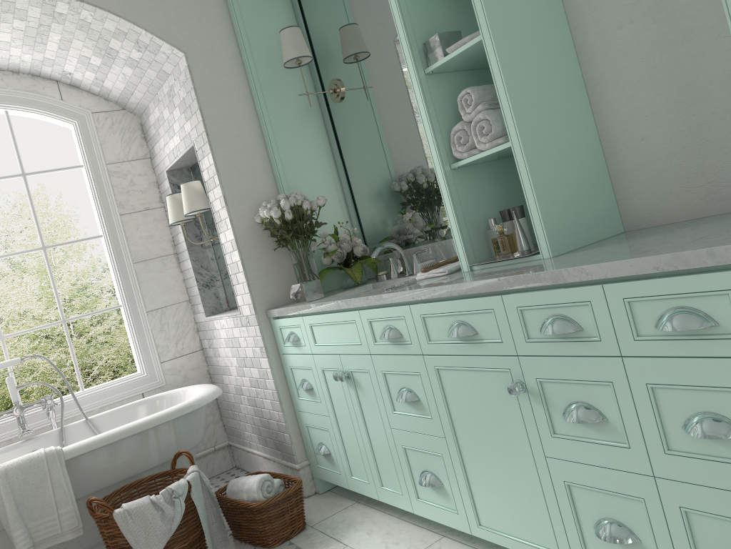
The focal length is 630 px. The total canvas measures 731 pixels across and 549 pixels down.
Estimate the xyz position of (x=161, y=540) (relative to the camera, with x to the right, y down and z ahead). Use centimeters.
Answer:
(-92, 132, 287)

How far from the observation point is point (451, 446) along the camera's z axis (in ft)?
8.38

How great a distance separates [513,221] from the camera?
2.55m

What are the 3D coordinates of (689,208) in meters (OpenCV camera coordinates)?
(1.16, -0.14, 2.27)

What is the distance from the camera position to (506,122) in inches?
90.9

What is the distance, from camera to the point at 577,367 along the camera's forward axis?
1921 millimetres

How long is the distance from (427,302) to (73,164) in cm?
824

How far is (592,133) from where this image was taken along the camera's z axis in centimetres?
249

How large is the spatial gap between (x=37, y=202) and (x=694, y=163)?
29.2ft

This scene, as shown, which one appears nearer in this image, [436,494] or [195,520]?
[436,494]

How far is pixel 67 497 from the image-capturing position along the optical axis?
10.4ft

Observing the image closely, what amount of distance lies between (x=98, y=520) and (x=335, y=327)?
4.70 feet

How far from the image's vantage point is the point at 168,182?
4.54m

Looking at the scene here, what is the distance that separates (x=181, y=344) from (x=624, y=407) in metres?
3.59

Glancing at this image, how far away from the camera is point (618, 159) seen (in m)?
2.46

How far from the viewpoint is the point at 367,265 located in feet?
12.8

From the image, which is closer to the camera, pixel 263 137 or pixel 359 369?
pixel 359 369

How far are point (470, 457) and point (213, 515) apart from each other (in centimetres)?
155

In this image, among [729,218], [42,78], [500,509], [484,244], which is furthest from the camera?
[42,78]

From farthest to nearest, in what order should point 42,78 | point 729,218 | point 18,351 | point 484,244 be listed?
point 18,351, point 42,78, point 484,244, point 729,218

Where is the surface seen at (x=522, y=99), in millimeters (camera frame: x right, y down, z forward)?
(571, -539, 2306)

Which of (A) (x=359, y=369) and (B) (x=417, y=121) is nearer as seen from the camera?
(A) (x=359, y=369)

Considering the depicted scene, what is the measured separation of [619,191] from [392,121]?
4.75ft
